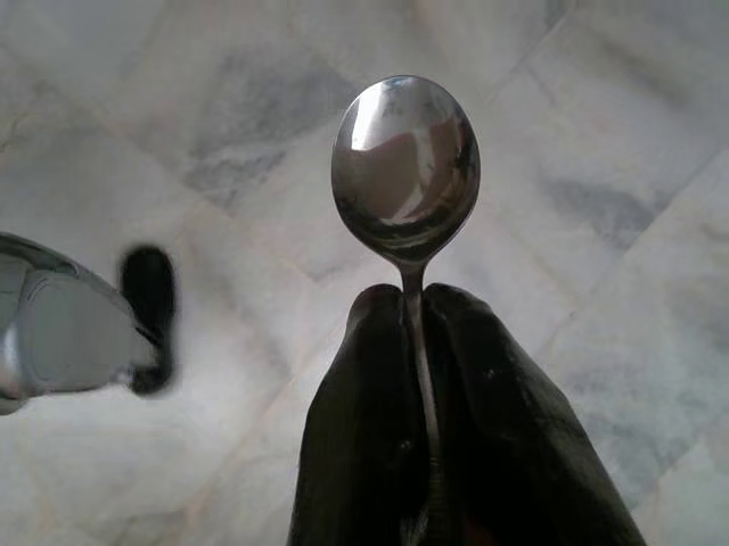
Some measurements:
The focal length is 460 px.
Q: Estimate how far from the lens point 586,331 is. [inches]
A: Approximately 27.9 inches.
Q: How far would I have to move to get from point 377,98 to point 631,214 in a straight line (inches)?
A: Estimated: 28.9 inches.
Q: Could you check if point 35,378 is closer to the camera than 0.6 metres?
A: yes
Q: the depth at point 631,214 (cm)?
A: 71.2 centimetres or so.
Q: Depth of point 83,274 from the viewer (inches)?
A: Looks like 12.9 inches.
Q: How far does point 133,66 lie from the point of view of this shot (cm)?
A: It's roughly 60.5 centimetres from the lens.
